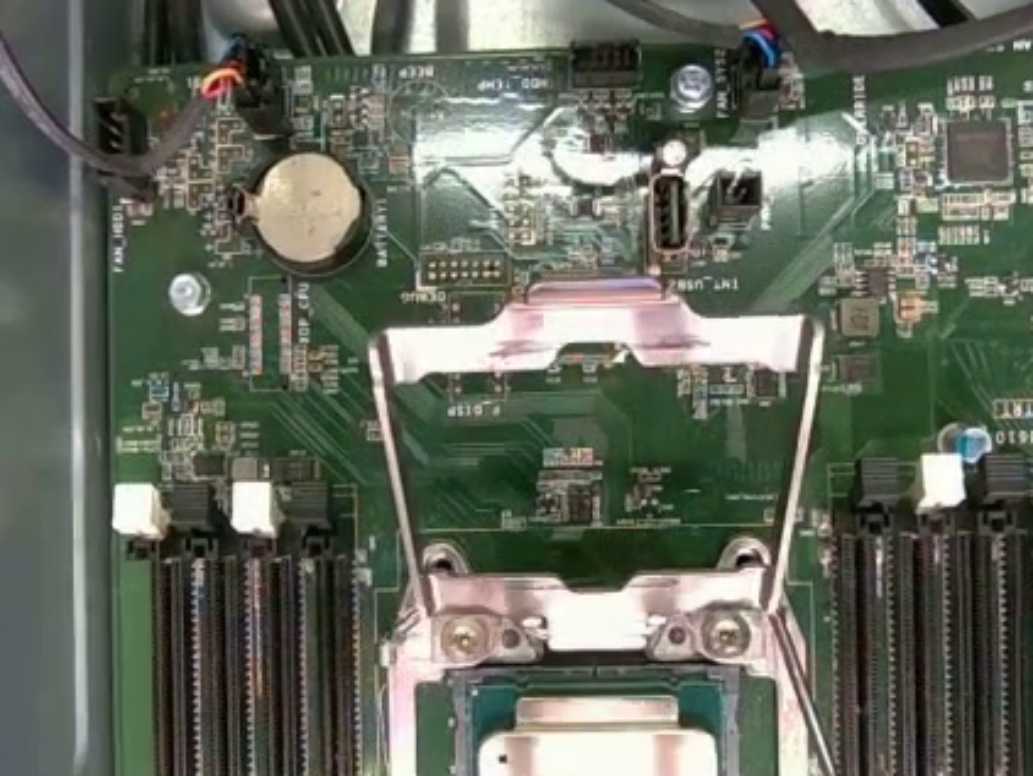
gripper aperture needed for the chip at (975, 143)? around 0.012 m
From the camera, how far is the chip at (975, 143)? around 0.176 m
